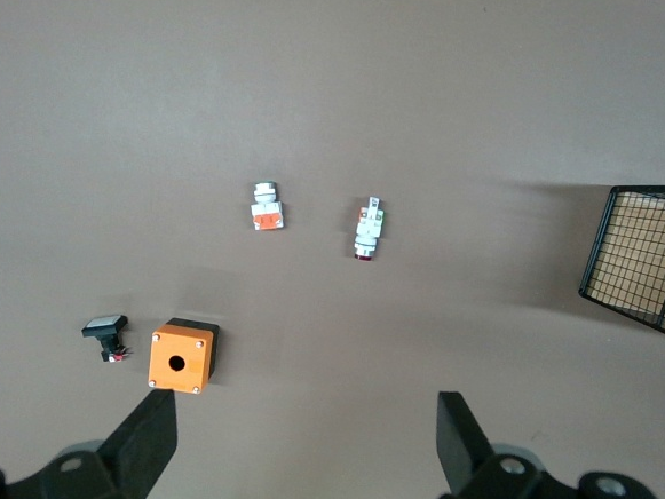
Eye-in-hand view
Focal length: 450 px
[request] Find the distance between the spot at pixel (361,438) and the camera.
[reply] It's roughly 659 millimetres from the lens.
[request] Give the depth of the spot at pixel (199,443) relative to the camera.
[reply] Its depth is about 667 millimetres.
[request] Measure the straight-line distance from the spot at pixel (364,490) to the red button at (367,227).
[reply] roughly 406 millimetres
